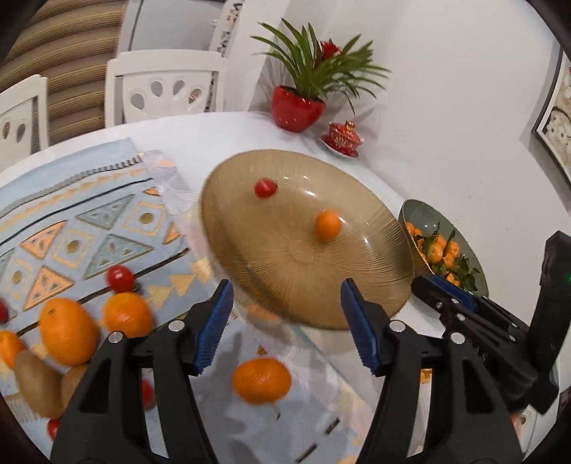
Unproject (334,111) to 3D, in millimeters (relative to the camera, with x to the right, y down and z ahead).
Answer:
(155, -372, 617)

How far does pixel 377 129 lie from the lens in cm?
55.2

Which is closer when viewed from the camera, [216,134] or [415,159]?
[216,134]

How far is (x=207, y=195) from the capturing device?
8.26 inches

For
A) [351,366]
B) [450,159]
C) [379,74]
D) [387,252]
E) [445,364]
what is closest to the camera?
[445,364]

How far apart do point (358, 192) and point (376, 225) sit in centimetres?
6.0

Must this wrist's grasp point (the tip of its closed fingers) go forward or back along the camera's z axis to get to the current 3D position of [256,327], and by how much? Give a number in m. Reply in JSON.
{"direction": "forward", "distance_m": 0.057}

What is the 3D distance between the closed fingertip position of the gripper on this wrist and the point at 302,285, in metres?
0.129

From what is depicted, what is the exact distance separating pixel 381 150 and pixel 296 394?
0.617 metres

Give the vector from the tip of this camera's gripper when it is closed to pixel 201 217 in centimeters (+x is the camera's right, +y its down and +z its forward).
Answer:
(-7.2, -4.4, 4.8)

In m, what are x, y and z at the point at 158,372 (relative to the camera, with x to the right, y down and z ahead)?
(-0.039, 0.044, 0.049)

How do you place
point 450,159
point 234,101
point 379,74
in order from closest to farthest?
1. point 450,159
2. point 379,74
3. point 234,101

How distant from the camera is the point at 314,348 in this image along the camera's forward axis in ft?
0.657

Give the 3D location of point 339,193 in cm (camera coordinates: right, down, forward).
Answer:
(8.5, -5.6, 34.1)

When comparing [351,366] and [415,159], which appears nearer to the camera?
[351,366]

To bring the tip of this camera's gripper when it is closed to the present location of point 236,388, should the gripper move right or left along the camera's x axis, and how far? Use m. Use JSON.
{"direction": "left", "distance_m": 0.035}

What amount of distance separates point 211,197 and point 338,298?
0.186 m

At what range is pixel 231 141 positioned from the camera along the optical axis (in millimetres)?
435

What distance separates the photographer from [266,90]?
0.585 m

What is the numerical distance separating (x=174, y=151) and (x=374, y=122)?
528mm

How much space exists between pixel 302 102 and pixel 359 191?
1.073ft

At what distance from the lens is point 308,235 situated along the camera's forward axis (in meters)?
0.314

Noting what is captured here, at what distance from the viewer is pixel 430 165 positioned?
48.3 centimetres

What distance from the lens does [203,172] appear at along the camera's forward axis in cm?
32.7

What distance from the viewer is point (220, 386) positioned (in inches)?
5.49

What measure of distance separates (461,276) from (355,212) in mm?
262
